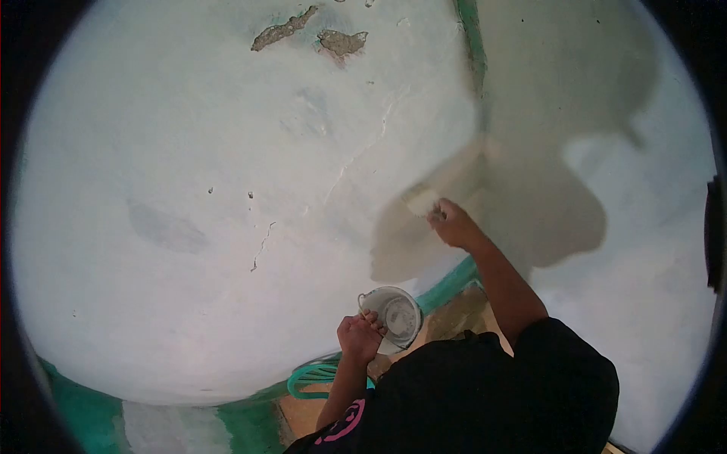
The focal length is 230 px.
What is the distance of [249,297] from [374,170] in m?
0.417

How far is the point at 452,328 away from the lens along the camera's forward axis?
1.872 metres

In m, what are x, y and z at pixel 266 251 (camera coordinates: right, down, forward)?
(-0.202, 0.034, 0.435)

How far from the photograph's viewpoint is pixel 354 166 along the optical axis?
1.305 feet

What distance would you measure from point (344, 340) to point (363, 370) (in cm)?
8.2

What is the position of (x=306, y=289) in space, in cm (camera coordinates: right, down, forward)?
(-17.2, 15.5, 62.6)

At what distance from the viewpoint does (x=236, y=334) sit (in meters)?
0.595

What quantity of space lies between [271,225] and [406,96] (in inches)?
12.90

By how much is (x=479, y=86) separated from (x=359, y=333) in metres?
0.569

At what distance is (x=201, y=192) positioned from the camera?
0.281m

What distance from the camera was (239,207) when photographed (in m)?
0.337

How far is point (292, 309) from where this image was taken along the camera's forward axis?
0.666 m

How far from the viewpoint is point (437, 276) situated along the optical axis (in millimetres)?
1145

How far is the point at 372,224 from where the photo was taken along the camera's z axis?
550 mm

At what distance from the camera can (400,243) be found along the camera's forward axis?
671 millimetres

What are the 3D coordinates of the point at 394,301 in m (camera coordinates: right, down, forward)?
(0.086, 0.218, 0.732)
